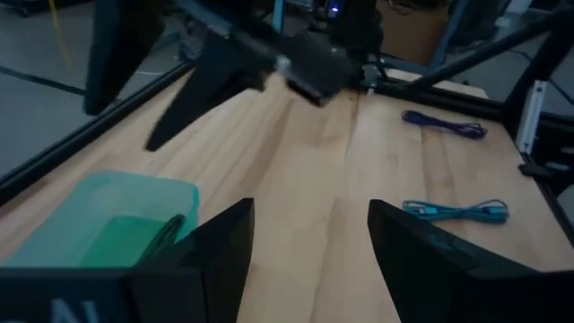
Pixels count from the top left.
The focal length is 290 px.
The lateral offset of the translucent teal tray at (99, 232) from the gripper fingertips is 9.2 inches left.
In my own camera frame, to point at the translucent teal tray I have to go down.
